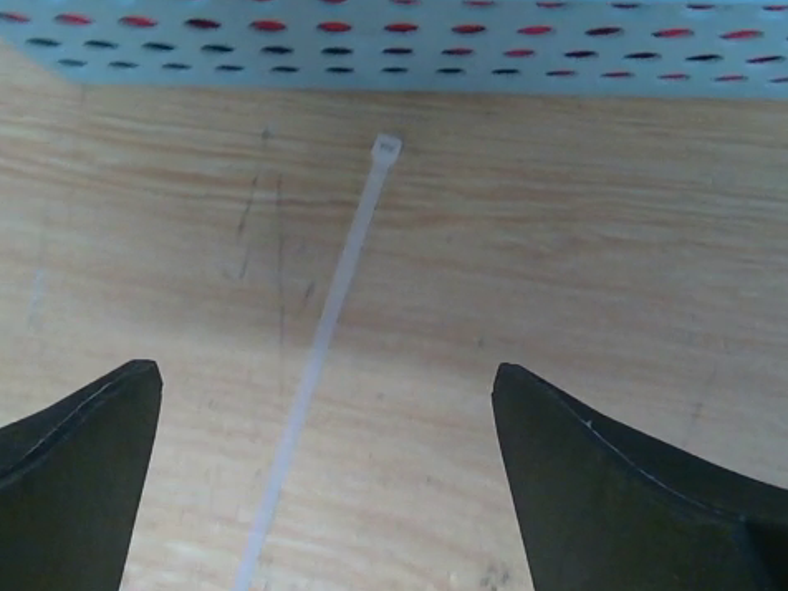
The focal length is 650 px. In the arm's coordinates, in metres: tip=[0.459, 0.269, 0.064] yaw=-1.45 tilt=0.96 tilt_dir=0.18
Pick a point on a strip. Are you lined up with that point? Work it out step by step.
Strip: pixel (386, 148)
Spot straight below the gripper: (339, 372)
Error right in the picture ≈ 0.014 m
Error up in the picture ≈ 0.067 m
Picture right, in the arm's axes = (cos(yaw), sin(yaw)) = (cos(-1.45), sin(-1.45)) = (0.121, -0.993)
Picture up, in the arm's axes = (-sin(yaw), cos(yaw)) = (0.993, 0.121)
Move = error right × picture right + error up × picture up = 0.014 × (0.121, -0.993) + 0.067 × (0.993, 0.121) = (0.068, -0.006) m
Goal = tip + move = (0.459, 0.269) + (0.068, -0.006) = (0.527, 0.263) m
Length of the move = √(0.068² + (-0.006)²) = 0.068 m
Lined up (within 0.02 m)? 0.068 ≥ 0.02, so no
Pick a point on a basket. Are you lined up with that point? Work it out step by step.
Basket: pixel (100, 19)
Spot straight below the gripper: (339, 372)
Error right in the picture ≈ -0.049 m
Error up in the picture ≈ 0.080 m
Picture right, in the arm's axes = (cos(yaw), sin(yaw)) = (cos(-1.45), sin(-1.45)) = (0.121, -0.993)
Picture up, in the arm's axes = (-sin(yaw), cos(yaw)) = (0.993, 0.121)
Move = error right × picture right + error up × picture up = -0.049 × (0.121, -0.993) + 0.080 × (0.993, 0.121) = (0.074, 0.058) m
Goal = tip + move = (0.459, 0.269) + (0.074, 0.058) = (0.533, 0.327) m
Length of the move = √(0.074² + 0.058²) = 0.094 m
Lined up (within 0.02 m)? 0.094 ≥ 0.02, so no
